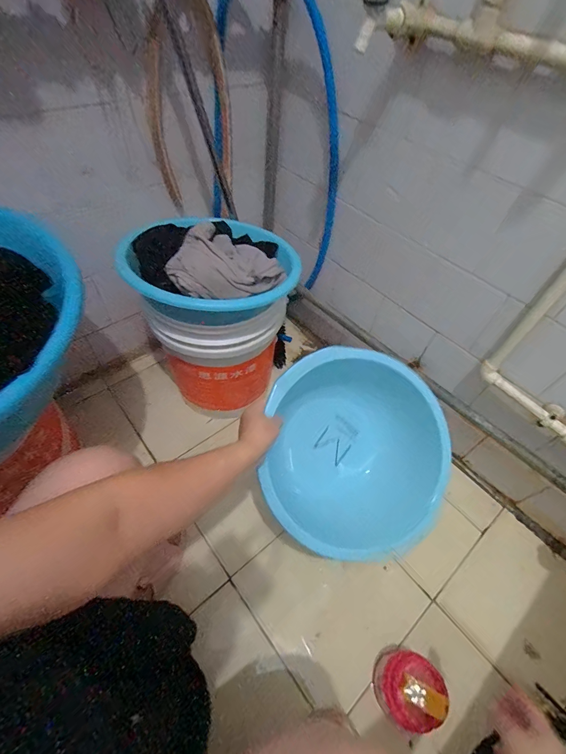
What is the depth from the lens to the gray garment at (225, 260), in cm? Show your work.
Edge pixels: (185, 234), (276, 286)
Real size parallel to the image plane ≈ 18.3 cm
Size in pixels = √((276 − 185)² + (286 − 234)²) = 105 px
Focal length ≈ 340 px
Depth = focal length × real size / size in pixels = 340 × 18.3 / 105 = 59.3 cm
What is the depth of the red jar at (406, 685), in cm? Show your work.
Edge pixels: (410, 649), (411, 735)
Real size parallel to the image plane ≈ 14.7 cm
Size in pixels = √((411 − 410)² + (735 − 649)²) = 86 px
Depth = focal length × real size / size in pixels = 340 × 14.7 / 86 = 58.1 cm
